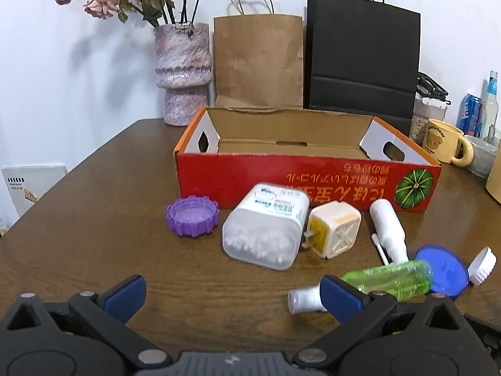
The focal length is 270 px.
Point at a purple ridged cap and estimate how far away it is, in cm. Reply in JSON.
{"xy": [193, 217], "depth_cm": 27.5}
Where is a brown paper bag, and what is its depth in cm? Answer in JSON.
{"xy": [258, 50], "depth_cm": 54.1}
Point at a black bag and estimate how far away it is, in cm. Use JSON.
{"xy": [362, 55], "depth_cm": 46.9}
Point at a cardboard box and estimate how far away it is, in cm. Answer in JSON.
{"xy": [319, 141], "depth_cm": 49.6}
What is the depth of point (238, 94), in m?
0.605
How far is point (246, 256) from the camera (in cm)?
24.1
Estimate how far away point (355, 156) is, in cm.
46.4
